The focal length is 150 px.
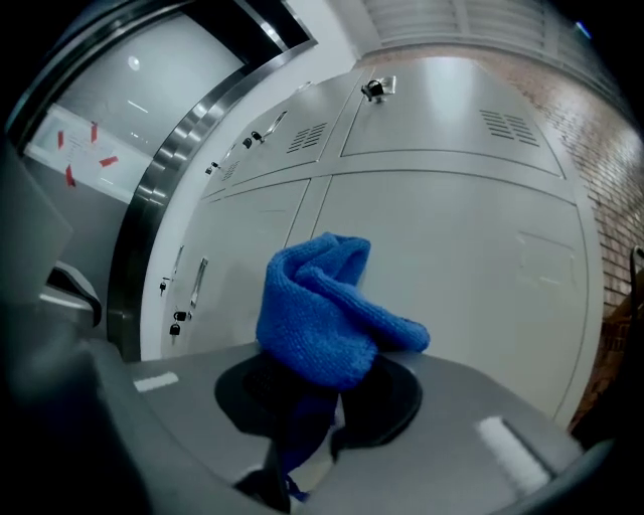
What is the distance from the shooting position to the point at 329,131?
0.195 m

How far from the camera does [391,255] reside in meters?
0.107

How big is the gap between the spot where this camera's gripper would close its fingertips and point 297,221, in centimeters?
11.2

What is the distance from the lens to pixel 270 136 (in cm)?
31.2

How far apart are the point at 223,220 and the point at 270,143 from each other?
0.205 m

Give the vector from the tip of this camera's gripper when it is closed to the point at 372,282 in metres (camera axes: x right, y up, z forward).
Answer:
(0.044, 0.034, 0.003)

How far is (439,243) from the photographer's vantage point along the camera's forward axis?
93mm

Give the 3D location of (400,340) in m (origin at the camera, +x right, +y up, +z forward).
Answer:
(0.040, -0.043, 0.067)

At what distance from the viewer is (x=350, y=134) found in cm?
17.1

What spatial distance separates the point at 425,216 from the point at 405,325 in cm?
8.3

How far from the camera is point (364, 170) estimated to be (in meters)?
0.142

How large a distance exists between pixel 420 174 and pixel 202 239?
0.436 meters

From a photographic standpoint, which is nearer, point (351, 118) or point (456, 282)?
point (456, 282)

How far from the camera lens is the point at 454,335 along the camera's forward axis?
7.2 cm

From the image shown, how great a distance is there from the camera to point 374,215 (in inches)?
4.85

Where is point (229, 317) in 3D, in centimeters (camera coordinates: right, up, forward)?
(-12.7, -8.3, 18.0)

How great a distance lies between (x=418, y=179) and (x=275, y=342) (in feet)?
0.518

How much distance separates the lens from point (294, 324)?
0.204 ft

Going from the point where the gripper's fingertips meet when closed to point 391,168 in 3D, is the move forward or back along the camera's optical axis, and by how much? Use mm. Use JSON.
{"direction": "forward", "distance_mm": 21}

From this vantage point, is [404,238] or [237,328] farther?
[237,328]

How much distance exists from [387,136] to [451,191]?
103mm

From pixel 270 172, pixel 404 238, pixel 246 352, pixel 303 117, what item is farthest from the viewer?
pixel 303 117

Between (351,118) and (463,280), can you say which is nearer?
(463,280)

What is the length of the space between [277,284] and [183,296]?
0.426 m

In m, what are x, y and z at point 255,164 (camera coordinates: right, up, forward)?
(-0.150, 0.203, 0.288)

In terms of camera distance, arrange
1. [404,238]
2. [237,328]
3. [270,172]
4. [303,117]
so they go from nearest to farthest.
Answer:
[404,238] → [237,328] → [270,172] → [303,117]

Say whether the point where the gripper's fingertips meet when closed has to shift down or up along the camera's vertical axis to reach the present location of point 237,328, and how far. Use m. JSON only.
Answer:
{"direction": "down", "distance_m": 0.037}
